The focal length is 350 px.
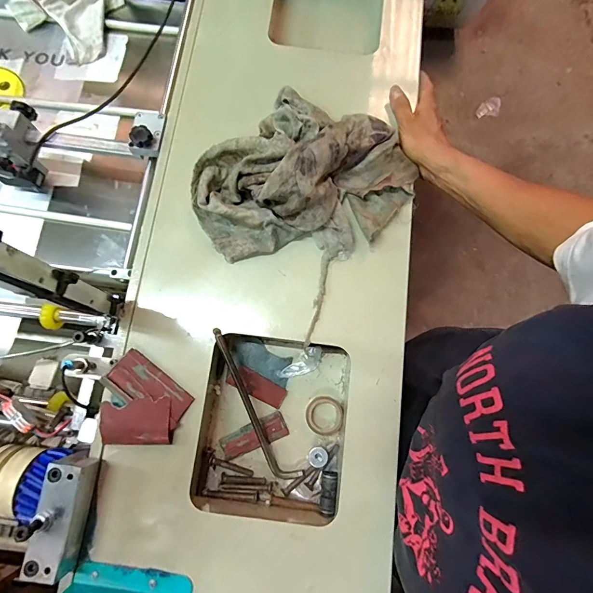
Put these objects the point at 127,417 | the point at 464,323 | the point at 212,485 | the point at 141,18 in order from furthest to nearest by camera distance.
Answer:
the point at 464,323 → the point at 141,18 → the point at 212,485 → the point at 127,417

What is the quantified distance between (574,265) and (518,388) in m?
0.175

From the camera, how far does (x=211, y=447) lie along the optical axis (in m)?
0.425

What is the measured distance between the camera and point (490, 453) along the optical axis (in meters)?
0.236

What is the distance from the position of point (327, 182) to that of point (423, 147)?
0.448 feet

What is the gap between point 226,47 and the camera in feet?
1.584

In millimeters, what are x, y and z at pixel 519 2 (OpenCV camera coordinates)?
(1033, -1361, 1608)

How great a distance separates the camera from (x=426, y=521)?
286mm

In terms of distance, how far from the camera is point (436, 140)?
1.391ft

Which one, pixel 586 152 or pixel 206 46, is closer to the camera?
pixel 206 46

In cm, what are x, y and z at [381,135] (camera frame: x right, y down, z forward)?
(10.6, -20.1, 43.3)

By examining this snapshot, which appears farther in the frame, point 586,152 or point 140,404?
point 586,152

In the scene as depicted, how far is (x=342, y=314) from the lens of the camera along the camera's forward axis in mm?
413

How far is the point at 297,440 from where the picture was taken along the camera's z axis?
16.96 inches

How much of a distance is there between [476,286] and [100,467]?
1.439m

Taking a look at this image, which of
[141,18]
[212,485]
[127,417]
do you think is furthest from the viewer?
[141,18]

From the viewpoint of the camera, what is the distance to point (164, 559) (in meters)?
0.356

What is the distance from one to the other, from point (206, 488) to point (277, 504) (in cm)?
8.8

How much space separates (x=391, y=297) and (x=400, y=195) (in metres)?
0.133

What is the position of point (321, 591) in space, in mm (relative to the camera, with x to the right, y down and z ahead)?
(26, 299, 353)

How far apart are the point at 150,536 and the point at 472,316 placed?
4.498 ft

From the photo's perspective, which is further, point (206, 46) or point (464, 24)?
point (464, 24)

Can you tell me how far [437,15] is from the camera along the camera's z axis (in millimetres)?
1470
